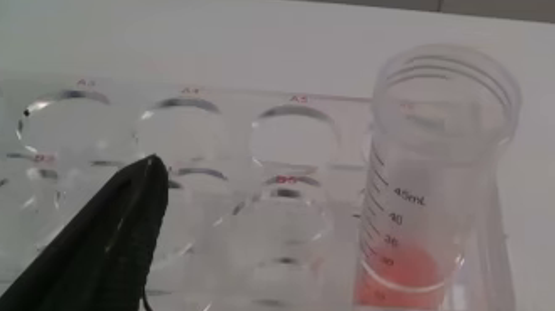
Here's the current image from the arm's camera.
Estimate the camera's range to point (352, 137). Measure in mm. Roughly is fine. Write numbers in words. One hundred eighty-one millimetres
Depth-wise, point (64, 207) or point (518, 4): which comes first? Point (64, 207)
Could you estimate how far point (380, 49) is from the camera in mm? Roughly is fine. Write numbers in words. Three hundred eighteen millimetres
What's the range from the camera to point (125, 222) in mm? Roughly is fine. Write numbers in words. One hundred three millimetres
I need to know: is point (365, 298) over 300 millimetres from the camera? Nope
